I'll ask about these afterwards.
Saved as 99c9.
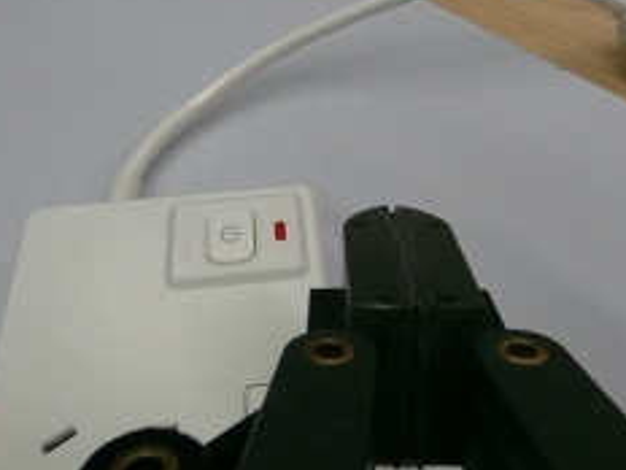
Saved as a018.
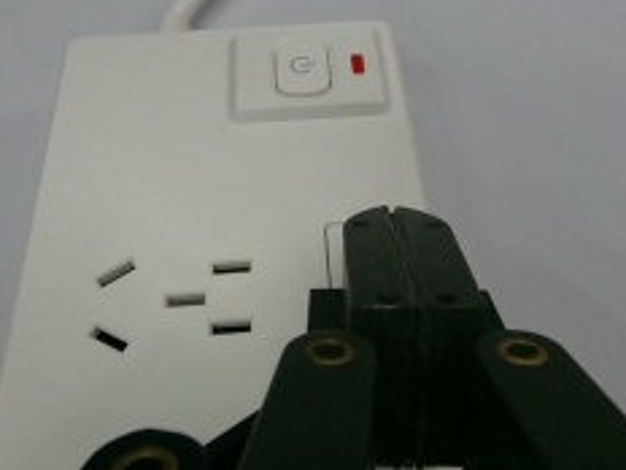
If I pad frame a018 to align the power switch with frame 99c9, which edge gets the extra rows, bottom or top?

top

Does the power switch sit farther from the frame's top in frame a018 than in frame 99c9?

no

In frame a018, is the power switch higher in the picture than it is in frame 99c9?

yes

